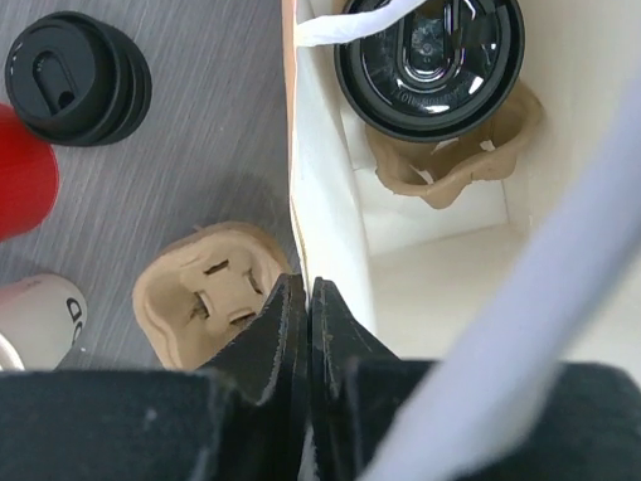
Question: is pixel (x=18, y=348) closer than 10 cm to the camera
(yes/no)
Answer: no

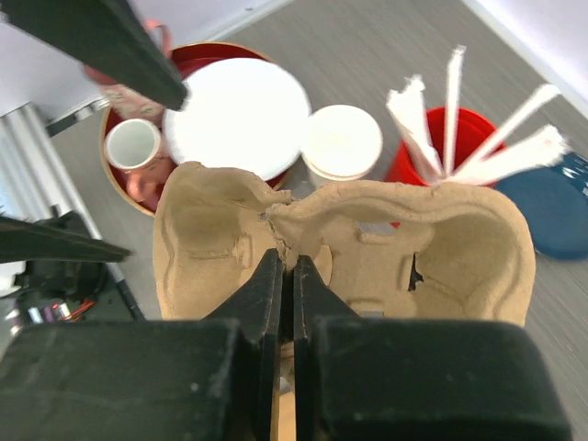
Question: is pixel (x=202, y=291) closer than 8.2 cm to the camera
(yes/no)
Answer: no

